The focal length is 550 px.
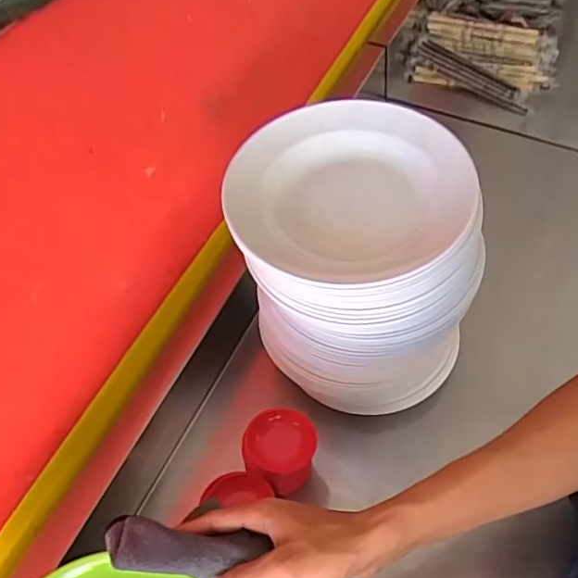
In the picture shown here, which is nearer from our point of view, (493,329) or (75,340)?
(75,340)

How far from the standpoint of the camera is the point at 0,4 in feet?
1.310

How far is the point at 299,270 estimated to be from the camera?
458mm

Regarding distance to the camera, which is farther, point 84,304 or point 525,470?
point 84,304

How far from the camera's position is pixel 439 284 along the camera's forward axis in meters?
0.470

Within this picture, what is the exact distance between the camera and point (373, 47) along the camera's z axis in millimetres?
968

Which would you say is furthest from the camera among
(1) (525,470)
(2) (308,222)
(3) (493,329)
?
(3) (493,329)

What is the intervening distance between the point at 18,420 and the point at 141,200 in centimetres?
22.5

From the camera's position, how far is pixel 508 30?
1.055 meters

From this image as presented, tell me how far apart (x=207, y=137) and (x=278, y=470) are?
0.353 m

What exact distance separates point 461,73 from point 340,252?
0.697 meters

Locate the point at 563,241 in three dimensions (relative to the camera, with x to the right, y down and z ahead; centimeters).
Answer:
(41.5, -6.9, 77.9)

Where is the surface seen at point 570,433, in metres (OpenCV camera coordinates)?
(0.204, 0.104, 0.355)

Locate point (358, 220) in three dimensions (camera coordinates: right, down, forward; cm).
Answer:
(7.0, -5.9, 51.7)

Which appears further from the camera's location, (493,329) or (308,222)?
(493,329)

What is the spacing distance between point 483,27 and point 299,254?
32.75 inches

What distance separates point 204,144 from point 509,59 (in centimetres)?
69.0

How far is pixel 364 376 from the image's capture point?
553 mm

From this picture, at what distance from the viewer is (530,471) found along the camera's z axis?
1.175 feet

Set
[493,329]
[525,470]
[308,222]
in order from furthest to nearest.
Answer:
[493,329], [308,222], [525,470]

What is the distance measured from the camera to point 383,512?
0.363 metres

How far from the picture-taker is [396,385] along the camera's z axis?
584 millimetres

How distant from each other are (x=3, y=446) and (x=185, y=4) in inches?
30.79
